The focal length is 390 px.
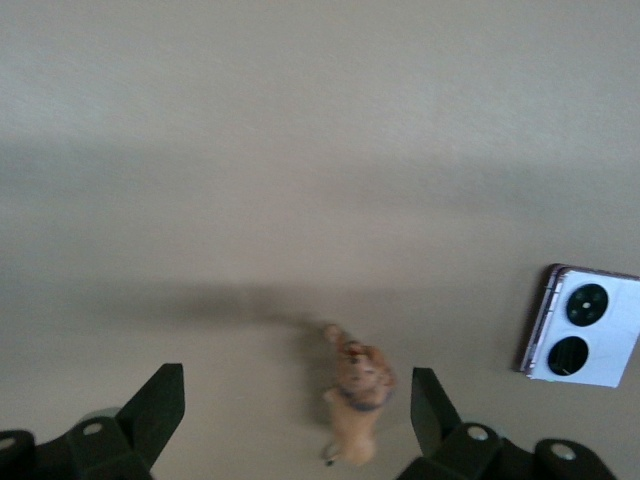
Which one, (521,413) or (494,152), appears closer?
(494,152)

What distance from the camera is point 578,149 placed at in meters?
0.251

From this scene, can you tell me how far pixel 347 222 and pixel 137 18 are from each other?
0.165 m

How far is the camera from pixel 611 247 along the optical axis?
271mm

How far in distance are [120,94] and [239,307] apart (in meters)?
0.146

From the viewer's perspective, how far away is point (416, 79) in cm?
23.1

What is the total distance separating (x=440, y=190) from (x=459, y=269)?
2.23 inches

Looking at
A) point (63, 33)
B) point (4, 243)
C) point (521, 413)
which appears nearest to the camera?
point (63, 33)

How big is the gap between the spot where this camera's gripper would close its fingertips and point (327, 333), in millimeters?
103

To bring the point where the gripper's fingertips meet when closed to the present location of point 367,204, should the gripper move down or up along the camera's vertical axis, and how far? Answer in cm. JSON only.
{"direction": "up", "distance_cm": 8.8}

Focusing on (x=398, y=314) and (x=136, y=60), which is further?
(x=398, y=314)

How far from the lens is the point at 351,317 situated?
0.266m

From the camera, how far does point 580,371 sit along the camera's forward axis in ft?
0.916

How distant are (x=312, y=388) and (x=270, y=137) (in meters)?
0.175

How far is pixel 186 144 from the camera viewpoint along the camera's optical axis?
0.750 feet

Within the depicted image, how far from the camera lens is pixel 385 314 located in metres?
0.268

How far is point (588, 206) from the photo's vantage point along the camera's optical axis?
26.2 cm

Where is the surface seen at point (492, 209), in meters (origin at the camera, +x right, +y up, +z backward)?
(0.112, 0.023, -0.256)

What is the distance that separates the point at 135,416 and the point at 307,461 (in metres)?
0.215

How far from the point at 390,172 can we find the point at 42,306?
0.237 metres

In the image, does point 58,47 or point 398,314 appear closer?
point 58,47

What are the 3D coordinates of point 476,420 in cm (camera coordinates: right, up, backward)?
(11.8, -13.6, -29.7)

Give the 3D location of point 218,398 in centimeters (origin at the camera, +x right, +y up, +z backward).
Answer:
(-7.4, -10.9, -27.2)

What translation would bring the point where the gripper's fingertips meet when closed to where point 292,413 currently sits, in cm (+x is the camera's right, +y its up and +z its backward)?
(-1.2, -6.1, -11.6)

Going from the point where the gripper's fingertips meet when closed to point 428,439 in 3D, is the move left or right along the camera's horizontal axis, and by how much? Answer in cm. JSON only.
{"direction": "right", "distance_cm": 4.5}

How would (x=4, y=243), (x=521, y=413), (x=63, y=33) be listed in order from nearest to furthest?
(x=63, y=33), (x=4, y=243), (x=521, y=413)

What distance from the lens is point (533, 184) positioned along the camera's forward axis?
0.255 meters
